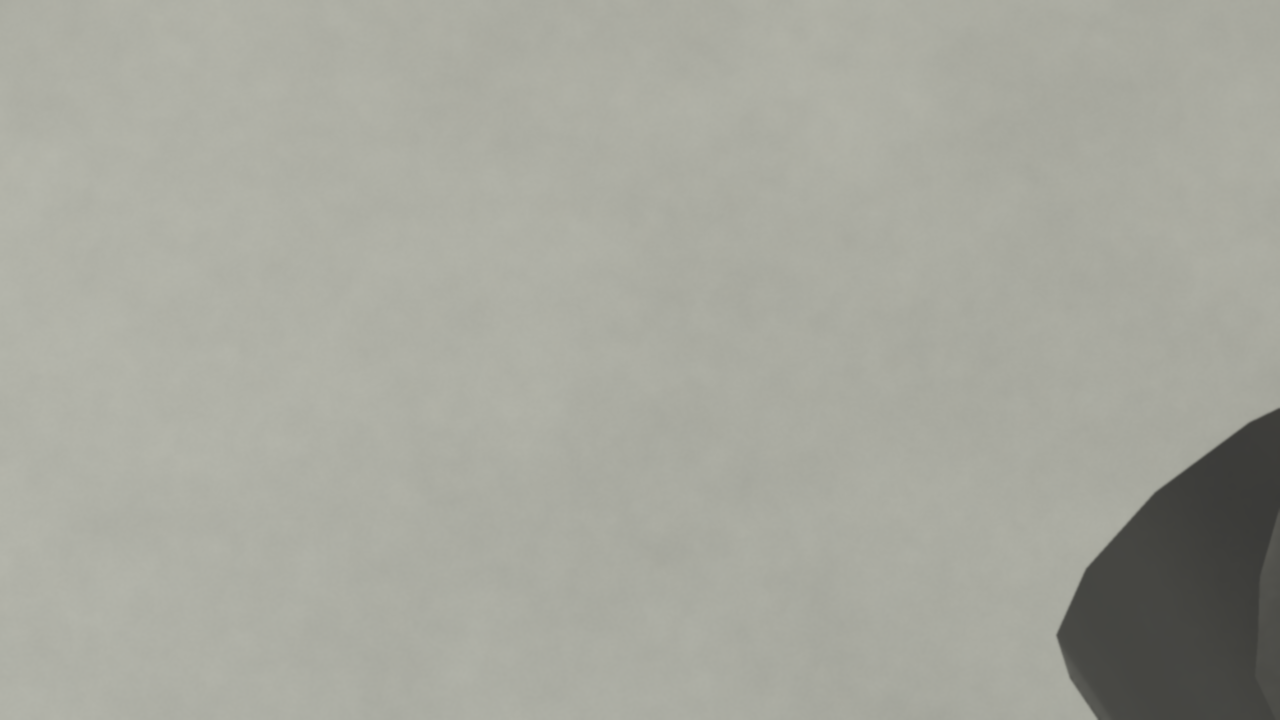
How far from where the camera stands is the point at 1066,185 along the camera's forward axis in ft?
3.55

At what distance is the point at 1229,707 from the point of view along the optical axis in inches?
31.58

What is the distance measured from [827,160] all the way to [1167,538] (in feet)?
0.94

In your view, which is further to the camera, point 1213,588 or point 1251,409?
point 1251,409

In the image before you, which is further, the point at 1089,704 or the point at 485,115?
the point at 485,115

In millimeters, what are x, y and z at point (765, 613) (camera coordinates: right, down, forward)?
(26, 52, 1025)

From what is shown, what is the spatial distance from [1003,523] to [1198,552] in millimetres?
229

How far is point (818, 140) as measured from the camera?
108.8cm

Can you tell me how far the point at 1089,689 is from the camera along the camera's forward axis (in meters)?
0.84

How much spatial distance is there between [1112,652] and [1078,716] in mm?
190

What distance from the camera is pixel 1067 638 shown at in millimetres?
835

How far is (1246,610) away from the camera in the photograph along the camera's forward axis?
80.1 cm

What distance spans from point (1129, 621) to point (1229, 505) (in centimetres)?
2.6

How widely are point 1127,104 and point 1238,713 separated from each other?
0.31 metres

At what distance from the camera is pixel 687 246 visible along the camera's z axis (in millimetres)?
1074

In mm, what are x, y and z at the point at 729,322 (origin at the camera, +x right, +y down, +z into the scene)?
(19, -8, 1063)

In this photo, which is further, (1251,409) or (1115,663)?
(1251,409)

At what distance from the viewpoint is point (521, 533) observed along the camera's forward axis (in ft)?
3.40

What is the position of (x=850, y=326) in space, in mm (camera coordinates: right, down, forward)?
(45, -7, 1062)

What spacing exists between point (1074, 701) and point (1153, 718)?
0.20 metres

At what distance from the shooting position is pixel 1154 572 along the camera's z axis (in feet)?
2.67
